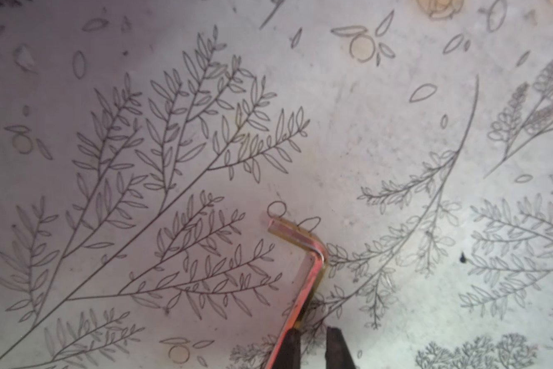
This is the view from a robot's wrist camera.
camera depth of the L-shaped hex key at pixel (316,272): 0.10 metres.
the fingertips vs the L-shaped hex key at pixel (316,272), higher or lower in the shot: Lower.
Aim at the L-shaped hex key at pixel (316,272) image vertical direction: Up.
